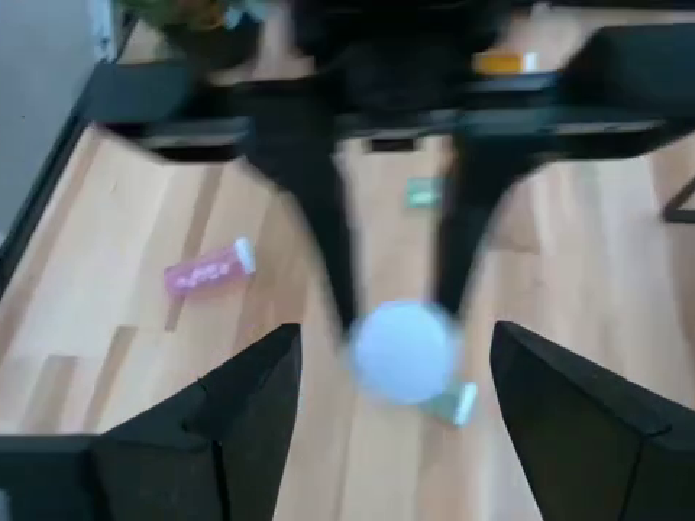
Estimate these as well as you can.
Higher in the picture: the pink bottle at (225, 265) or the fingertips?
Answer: The pink bottle at (225, 265)
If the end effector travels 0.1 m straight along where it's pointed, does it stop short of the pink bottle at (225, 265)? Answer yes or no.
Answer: Yes
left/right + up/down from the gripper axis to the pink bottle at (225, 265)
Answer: Left by 0.105 m and down by 0.065 m
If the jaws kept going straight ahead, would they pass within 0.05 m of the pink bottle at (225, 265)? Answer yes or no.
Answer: No
